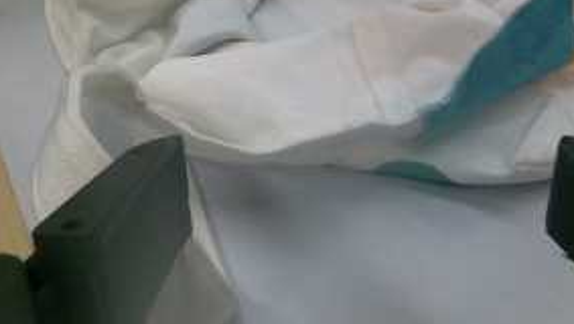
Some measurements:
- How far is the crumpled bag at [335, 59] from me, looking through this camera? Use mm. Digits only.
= 229
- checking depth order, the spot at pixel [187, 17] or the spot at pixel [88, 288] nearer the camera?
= spot at pixel [88, 288]
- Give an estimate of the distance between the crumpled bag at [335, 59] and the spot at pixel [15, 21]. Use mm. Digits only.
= 288
